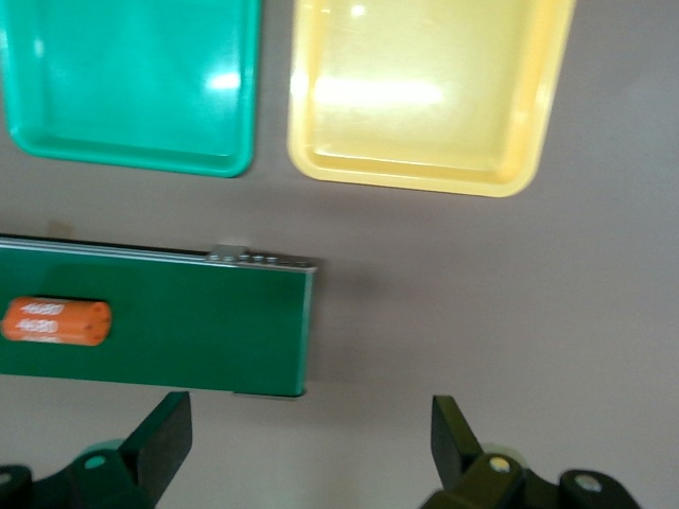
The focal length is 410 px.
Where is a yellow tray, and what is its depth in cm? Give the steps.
Pixel: (424, 95)
Edges: (289, 88), (553, 99)
Size in pixels = √((553 − 289)² + (99 − 88)²) = 264 px
True size ≈ 27.1 cm
Depth = focal length × true size ÷ size in pixels = 410 × 27.1 ÷ 264 = 42.1 cm
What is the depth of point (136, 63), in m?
0.427
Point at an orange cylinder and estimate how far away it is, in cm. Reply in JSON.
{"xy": [54, 320], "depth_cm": 38.8}
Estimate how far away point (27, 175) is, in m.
0.460
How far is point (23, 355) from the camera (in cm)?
44.9
